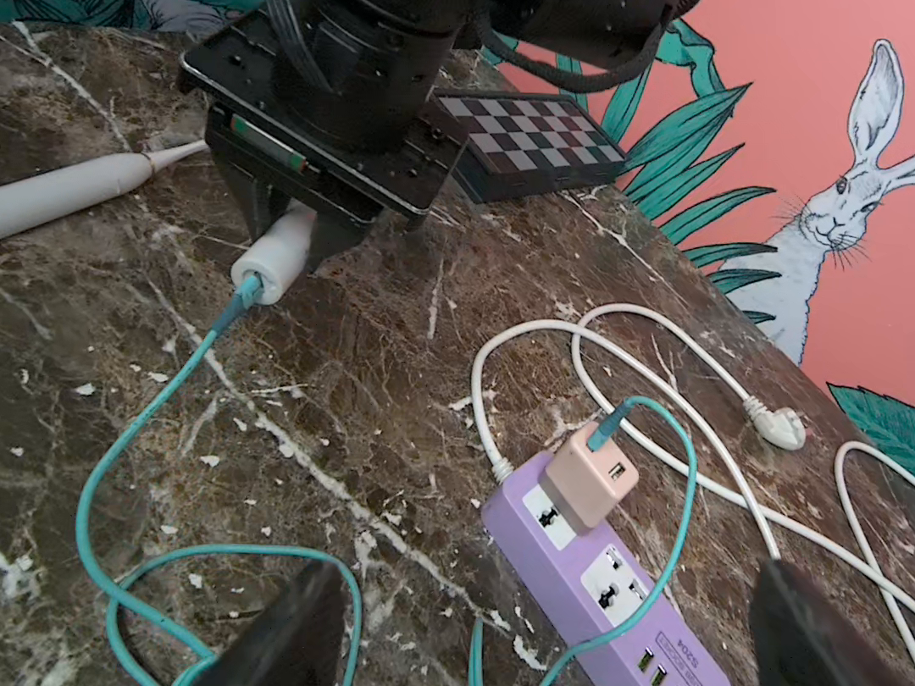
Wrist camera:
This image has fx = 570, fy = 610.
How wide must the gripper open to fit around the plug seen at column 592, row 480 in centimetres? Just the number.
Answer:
4.8
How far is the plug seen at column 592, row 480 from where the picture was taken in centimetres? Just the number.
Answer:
30.4
